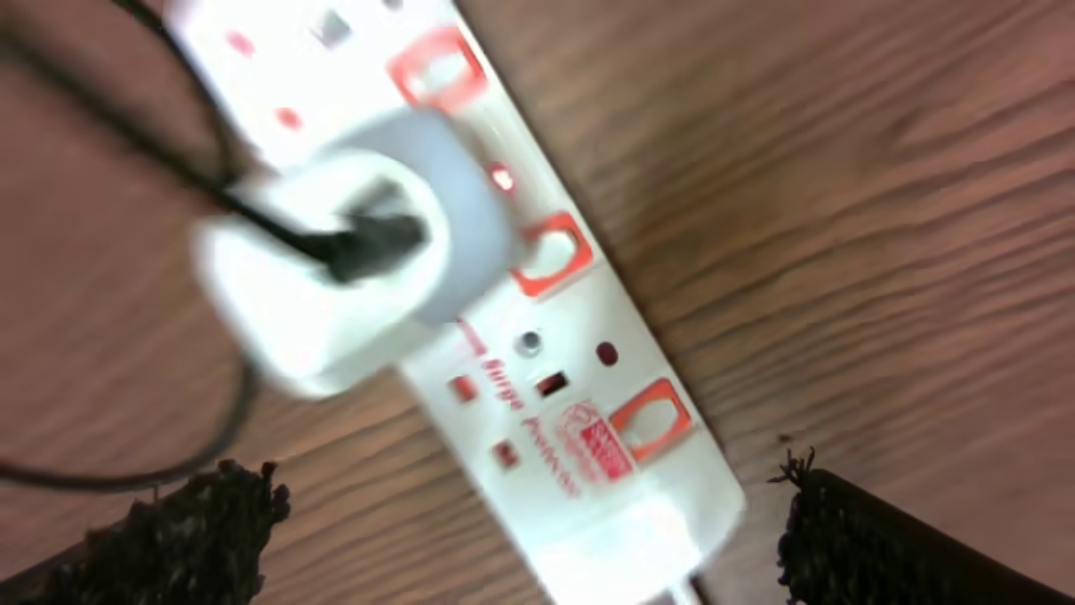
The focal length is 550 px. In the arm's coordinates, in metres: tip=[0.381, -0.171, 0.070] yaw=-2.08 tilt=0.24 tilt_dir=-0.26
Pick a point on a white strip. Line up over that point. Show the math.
White strip: at (571, 419)
Spot straight below the gripper: (545, 387)
Offset right in the image ≈ 0.008 m
Offset up in the image ≈ -0.008 m
Image right, in the arm's axes = (cos(yaw), sin(yaw)) = (cos(-2.08), sin(-2.08)) = (-0.487, -0.873)
Image up, in the arm's axes = (-sin(yaw), cos(yaw)) = (0.873, -0.487)
Move = offset right × image right + offset up × image up = 0.008 × (-0.487, -0.873) + (-0.008) × (0.873, -0.487) = (-0.011, -0.003) m
Goal = tip + move = (0.381, -0.171) + (-0.011, -0.003) = (0.370, -0.174) m
Length of the move = √((-0.011)² + (-0.003)²) = 0.011 m
Lined up before moving (within 0.02 m)? 0.011 < 0.02, so yes
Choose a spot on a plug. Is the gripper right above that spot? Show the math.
Plug: at (345, 252)
Spot straight below the gripper: (545, 387)
Offset right in the image ≈ -0.031 m
Offset up in the image ≈ 0.042 m
Image right, in the arm's axes = (cos(yaw), sin(yaw)) = (cos(-2.08), sin(-2.08)) = (-0.487, -0.873)
Image up, in the arm's axes = (-sin(yaw), cos(yaw)) = (0.873, -0.487)
Move = offset right × image right + offset up × image up = -0.031 × (-0.487, -0.873) + 0.042 × (0.873, -0.487) = (0.052, 0.007) m
Goal = tip + move = (0.381, -0.171) + (0.052, 0.007) = (0.433, -0.164) m
Length of the move = √(0.052² + 0.007²) = 0.052 m
Lined up (within 0.02 m)? 0.052 ≥ 0.02, so no
